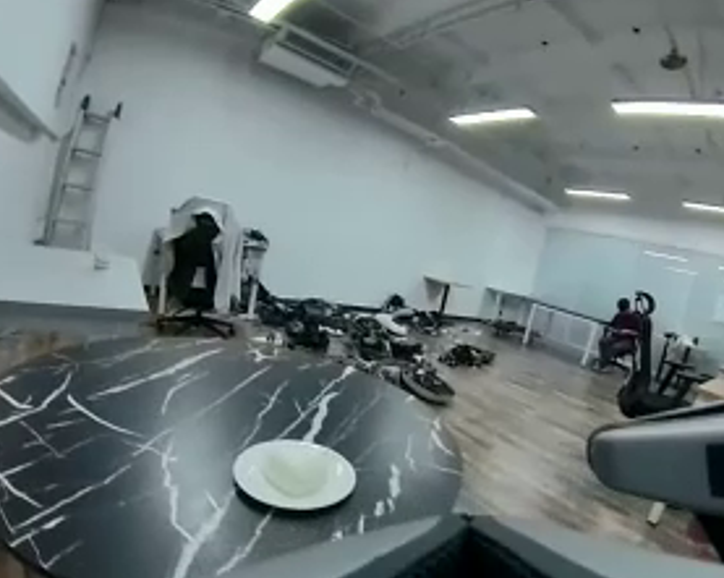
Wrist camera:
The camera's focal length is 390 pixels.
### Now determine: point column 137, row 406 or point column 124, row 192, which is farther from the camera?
point column 124, row 192

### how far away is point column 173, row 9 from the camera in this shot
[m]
3.94

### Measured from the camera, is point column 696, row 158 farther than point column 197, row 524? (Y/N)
Y

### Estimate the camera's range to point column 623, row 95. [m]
4.01

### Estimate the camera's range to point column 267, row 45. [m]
4.21

